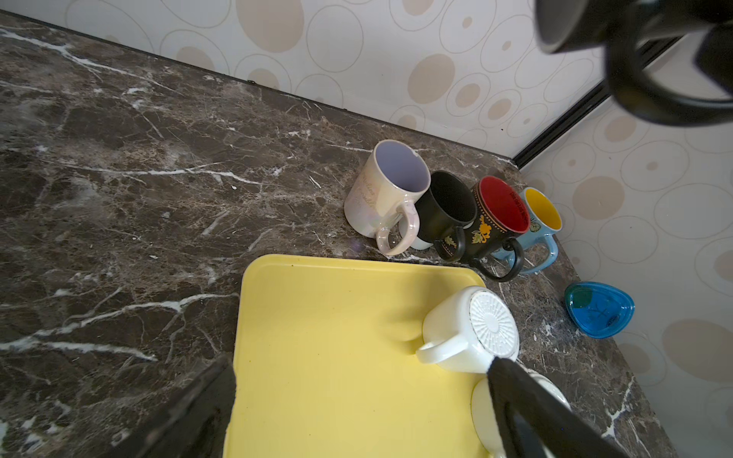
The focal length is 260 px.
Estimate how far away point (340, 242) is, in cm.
38.0
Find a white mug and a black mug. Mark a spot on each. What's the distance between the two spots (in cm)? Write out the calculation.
White mug: at (395, 164), depth ≈ 37.8 cm
Black mug: at (439, 208), depth ≈ 35.2 cm
Difference in the image plane ≈ 8.4 cm
Depth difference = 37.8 - 35.2 = 2.6 cm
Total distance = √(difference in the image plane² + depth difference²) = √(8.4² + 2.6²) = 8.8 cm
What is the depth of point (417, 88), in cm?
57.4
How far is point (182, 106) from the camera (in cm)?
37.8
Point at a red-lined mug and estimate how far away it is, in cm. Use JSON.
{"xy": [500, 224], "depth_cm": 37.8}
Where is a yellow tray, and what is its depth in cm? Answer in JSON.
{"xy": [337, 392], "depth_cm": 28.0}
